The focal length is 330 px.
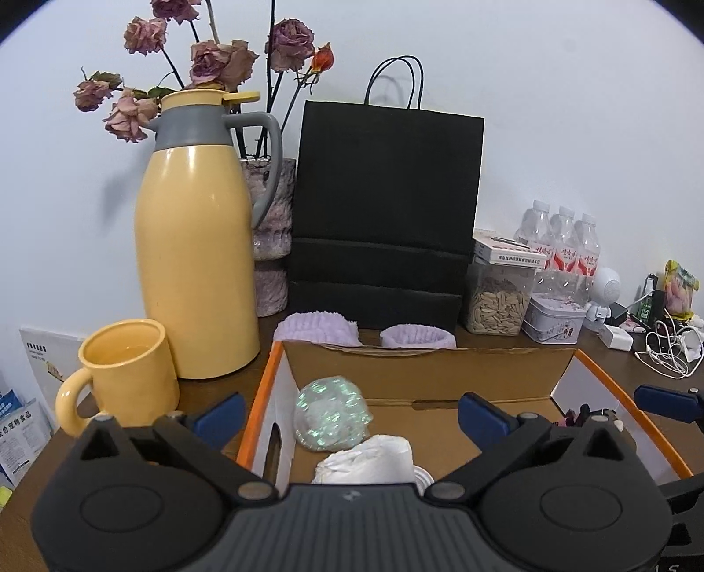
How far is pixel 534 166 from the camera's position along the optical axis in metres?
0.480

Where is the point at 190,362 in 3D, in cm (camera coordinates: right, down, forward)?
(-17.3, 4.8, 31.6)

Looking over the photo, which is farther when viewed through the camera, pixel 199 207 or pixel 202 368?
pixel 202 368

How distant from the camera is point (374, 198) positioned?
41.7 centimetres

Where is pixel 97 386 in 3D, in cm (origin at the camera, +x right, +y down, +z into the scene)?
(-22.2, 6.0, 21.6)

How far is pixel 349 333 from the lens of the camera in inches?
13.54

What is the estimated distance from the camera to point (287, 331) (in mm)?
340

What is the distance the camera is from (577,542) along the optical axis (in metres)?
0.037

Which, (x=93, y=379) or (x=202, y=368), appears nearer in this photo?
(x=93, y=379)

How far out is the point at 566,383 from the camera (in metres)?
0.309

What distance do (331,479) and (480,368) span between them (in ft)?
0.603

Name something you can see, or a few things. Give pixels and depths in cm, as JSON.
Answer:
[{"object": "white rolled cloth", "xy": [370, 462], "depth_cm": 22.1}, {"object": "open cardboard box", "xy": [260, 396], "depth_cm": 21.3}, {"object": "tin", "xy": [555, 321], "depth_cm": 45.2}, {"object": "yellow thermos", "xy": [198, 264], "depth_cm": 28.8}, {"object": "yellow mug", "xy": [128, 374], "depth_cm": 22.4}, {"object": "seed jar", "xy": [497, 299], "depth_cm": 45.8}]

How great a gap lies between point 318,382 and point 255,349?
14.9 centimetres

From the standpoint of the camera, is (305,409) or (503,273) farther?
(503,273)

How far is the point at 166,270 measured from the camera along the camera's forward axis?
279 mm

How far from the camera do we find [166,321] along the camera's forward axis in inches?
11.68

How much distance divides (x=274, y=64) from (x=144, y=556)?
419mm

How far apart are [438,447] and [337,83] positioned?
0.533 m
